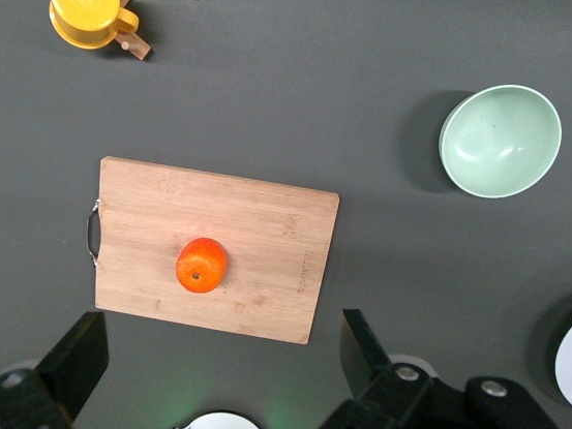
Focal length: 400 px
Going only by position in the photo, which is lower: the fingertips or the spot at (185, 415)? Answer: The spot at (185, 415).
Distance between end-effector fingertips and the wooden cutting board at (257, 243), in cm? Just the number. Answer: 40.6
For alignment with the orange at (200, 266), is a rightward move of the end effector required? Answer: No.
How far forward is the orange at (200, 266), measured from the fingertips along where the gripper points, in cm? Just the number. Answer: 35.3
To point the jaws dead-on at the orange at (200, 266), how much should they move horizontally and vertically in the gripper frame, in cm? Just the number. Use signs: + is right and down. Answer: [-5.6, 7.4]
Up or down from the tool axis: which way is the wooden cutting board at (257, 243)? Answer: down
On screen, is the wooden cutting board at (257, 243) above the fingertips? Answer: Yes.
